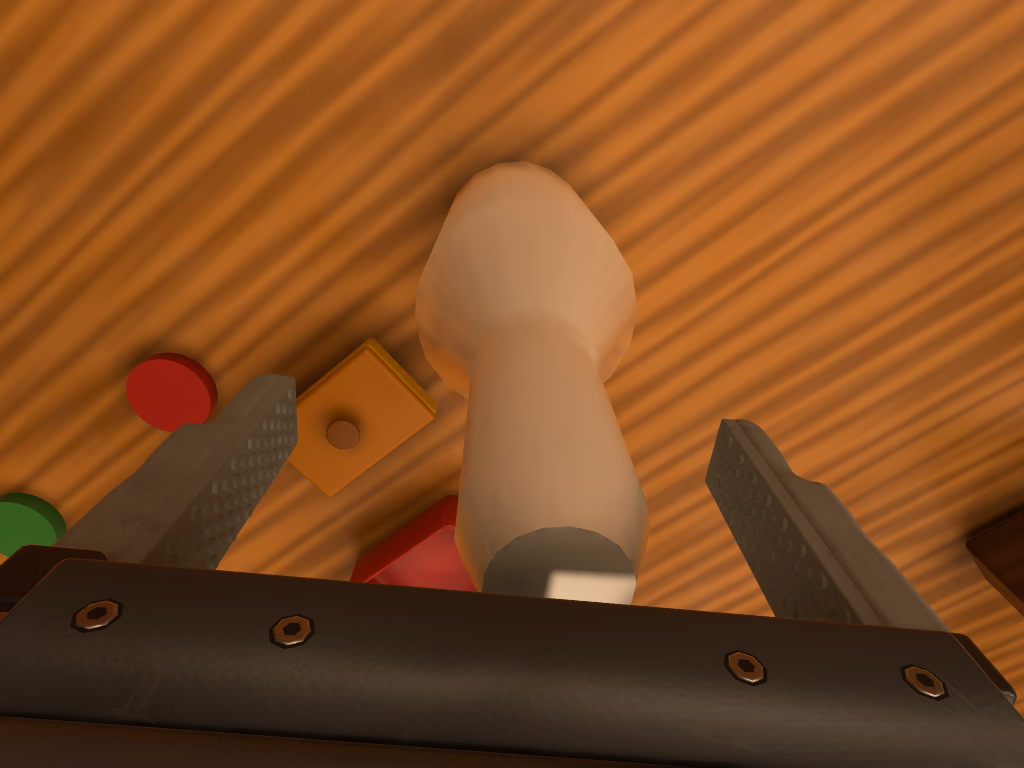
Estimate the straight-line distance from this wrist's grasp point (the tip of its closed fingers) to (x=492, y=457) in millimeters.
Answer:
42

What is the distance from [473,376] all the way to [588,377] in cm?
3.6

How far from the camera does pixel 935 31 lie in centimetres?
34.3

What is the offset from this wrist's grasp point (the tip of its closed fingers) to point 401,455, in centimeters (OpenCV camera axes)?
(-8.1, 4.1, 29.2)

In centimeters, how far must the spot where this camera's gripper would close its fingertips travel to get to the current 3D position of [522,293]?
5.5

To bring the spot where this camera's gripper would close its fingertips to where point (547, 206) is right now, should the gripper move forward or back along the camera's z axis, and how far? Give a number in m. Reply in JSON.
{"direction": "forward", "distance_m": 0.064}

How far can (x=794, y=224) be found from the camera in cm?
38.8

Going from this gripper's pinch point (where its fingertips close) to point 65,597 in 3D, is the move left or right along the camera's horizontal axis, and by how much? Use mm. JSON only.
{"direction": "left", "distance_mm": 48}

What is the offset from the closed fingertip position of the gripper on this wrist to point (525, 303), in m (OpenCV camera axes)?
(0.005, -0.038, 0.033)

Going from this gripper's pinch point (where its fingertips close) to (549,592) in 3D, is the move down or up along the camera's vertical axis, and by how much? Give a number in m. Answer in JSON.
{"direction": "down", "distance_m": 0.026}

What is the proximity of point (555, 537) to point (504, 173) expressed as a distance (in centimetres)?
25.2

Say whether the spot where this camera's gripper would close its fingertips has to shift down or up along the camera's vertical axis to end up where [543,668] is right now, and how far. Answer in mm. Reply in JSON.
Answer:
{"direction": "down", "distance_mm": 18}

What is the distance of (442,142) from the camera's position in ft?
1.19

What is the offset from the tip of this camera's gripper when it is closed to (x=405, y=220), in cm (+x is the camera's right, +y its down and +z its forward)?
(-6.5, -11.4, 21.9)

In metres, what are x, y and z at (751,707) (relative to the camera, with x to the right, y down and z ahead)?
(0.025, 0.034, 0.064)

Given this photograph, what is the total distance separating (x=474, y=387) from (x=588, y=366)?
0.03 meters

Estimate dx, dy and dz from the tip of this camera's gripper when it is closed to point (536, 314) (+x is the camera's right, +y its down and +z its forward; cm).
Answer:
(0.9, -3.4, 2.4)

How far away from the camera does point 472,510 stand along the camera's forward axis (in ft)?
0.38

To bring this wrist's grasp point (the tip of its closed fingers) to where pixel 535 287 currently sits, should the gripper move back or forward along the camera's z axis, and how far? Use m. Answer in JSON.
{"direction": "forward", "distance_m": 0.037}

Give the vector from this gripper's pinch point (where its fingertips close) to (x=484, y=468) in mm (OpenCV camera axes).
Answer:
(-4, 4, -43)
